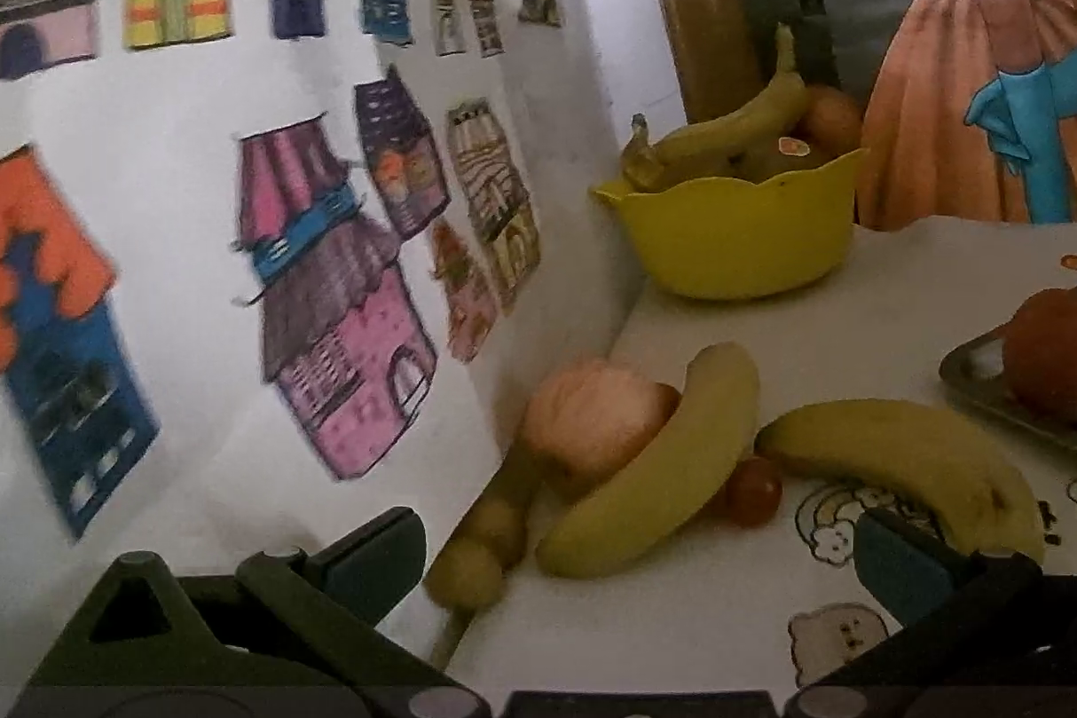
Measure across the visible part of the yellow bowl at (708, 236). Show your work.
Physical size ≈ 16.5 cm
Edge pixels: (633, 245), (852, 218)
Size in the image = √((852 - 633)² + (245 - 218)²) = 221 px
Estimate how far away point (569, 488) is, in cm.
27.1
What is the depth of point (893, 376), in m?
0.348
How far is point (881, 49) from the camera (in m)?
0.728
